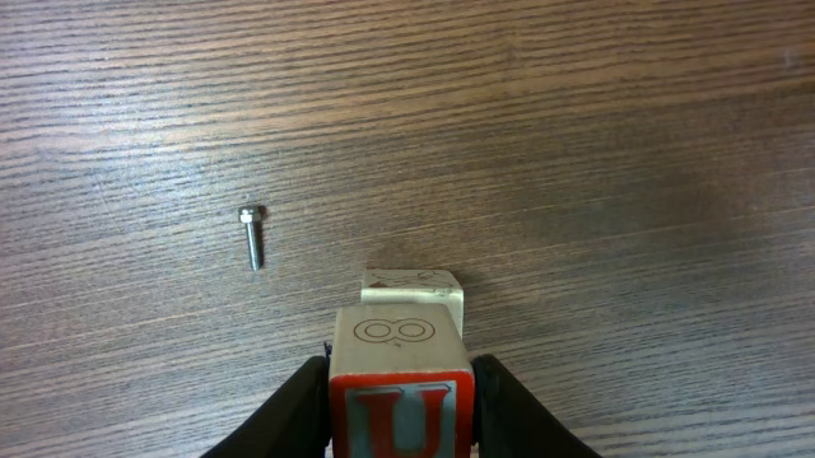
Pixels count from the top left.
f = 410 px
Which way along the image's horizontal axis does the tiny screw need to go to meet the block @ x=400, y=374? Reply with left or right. Right.
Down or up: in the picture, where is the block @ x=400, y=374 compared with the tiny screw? Down.
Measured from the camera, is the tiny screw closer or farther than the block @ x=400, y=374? Farther.
